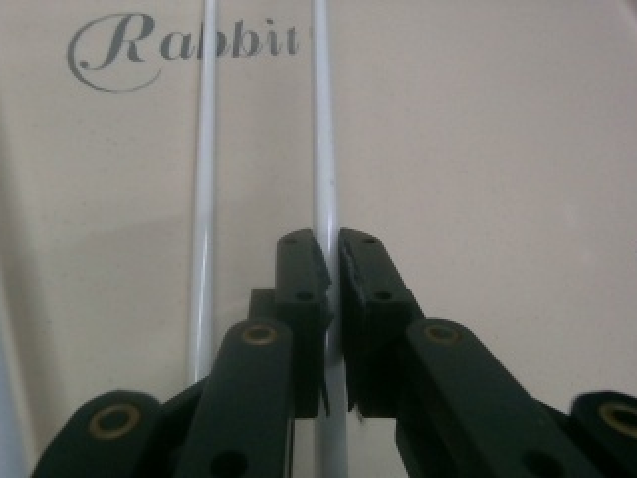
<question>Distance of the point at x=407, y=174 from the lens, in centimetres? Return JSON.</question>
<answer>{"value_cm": 17.3}</answer>
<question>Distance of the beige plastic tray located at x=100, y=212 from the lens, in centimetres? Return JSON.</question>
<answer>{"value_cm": 12.1}</answer>
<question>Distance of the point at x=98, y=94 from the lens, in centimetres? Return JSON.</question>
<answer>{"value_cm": 13.3}</answer>
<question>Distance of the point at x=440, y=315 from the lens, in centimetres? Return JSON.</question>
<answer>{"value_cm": 15.8}</answer>
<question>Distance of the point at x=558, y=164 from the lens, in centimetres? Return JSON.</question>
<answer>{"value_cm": 21.3}</answer>
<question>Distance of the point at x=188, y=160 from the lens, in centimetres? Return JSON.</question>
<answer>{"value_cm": 13.8}</answer>
